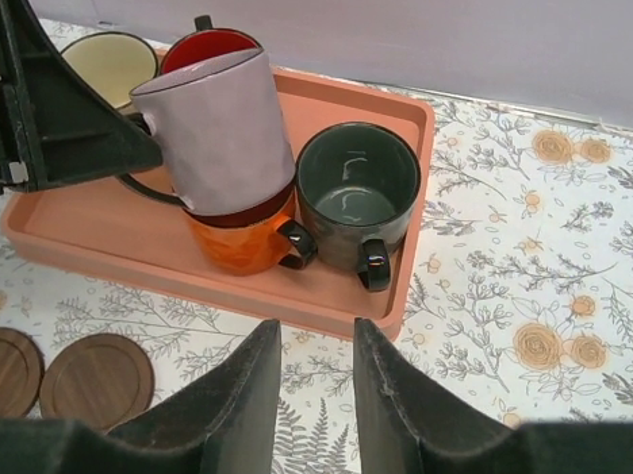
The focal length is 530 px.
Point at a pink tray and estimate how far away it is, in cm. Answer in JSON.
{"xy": [102, 230], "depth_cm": 46.5}
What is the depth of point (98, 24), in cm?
58.9
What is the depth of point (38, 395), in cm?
42.0
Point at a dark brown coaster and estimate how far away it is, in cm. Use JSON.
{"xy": [99, 384], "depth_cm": 41.9}
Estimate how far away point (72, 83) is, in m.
0.267
